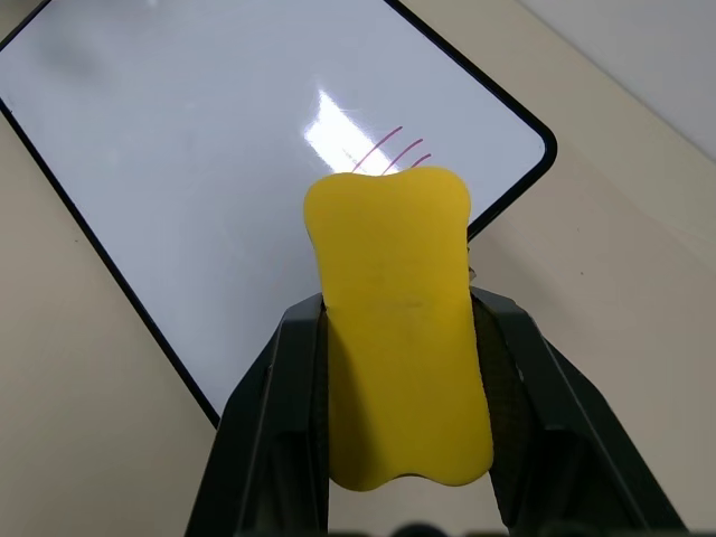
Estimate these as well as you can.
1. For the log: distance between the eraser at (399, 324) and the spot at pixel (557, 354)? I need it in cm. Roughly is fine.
Approx. 3 cm
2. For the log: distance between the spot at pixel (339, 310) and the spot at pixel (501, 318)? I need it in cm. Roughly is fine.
Approx. 3 cm
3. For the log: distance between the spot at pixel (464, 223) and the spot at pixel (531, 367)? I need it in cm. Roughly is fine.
Approx. 4 cm
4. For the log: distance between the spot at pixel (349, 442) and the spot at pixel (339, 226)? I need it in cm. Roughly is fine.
Approx. 4 cm
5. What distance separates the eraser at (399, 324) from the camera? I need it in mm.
Approx. 88 mm
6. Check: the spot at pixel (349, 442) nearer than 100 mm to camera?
Yes
